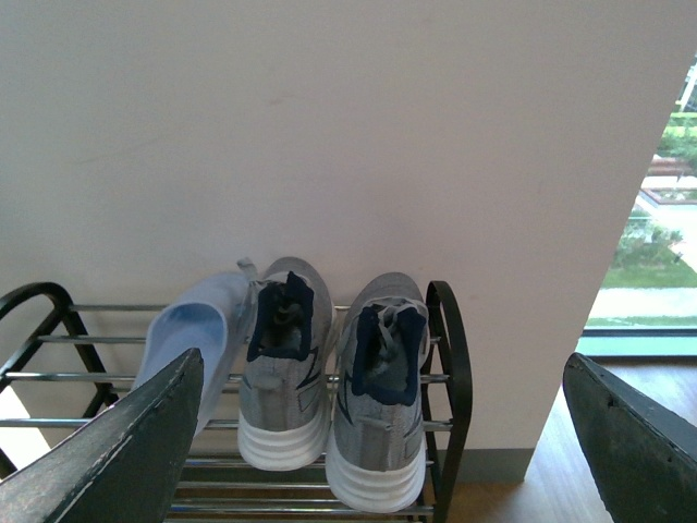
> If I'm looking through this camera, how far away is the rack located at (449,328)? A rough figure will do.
0.40 m
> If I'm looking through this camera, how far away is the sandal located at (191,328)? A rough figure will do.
0.41 m
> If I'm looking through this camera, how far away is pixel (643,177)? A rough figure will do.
0.51 m
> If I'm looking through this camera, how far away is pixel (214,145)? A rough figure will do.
0.49 m
